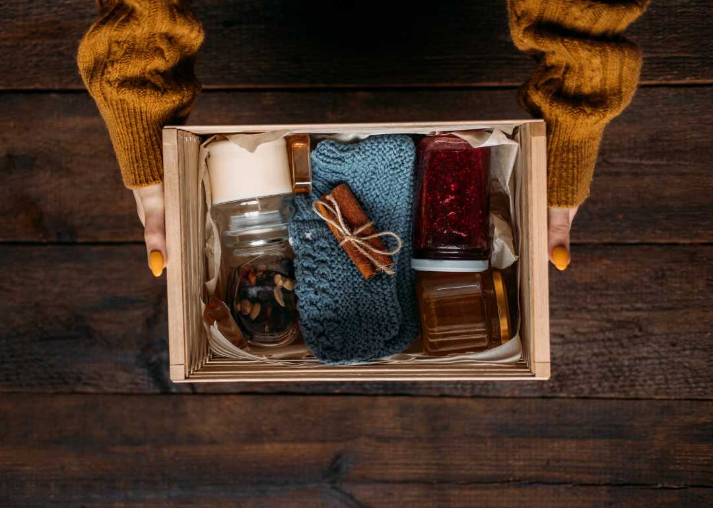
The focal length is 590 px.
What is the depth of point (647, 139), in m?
0.652
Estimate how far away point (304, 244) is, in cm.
52.7
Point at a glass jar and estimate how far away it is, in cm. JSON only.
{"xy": [259, 268], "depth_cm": 53.6}
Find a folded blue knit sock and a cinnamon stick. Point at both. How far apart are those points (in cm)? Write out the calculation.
Folded blue knit sock: pixel (330, 268), depth ≈ 52.9 cm
Cinnamon stick: pixel (354, 224), depth ≈ 52.8 cm
Difference in the image plane ≈ 4.5 cm
Depth difference = 52.9 - 52.8 = 0.1 cm
Total distance = sqrt(difference in the image plane^2 + depth difference^2) = sqrt(4.5^2 + 0.1^2) = 4.5 cm
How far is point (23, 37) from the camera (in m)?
0.665
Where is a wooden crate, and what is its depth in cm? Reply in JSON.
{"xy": [246, 371], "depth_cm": 49.9}
